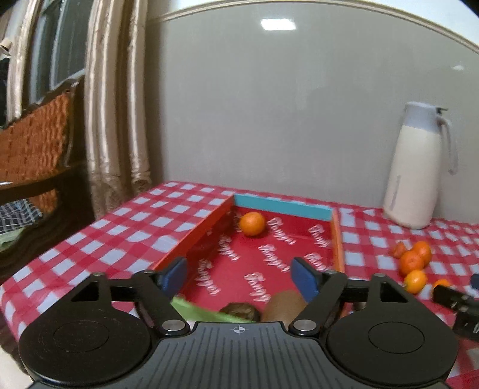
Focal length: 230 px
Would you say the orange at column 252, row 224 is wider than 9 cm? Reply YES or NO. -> NO.
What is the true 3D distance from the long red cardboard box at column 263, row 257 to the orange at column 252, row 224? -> 5.6 cm.
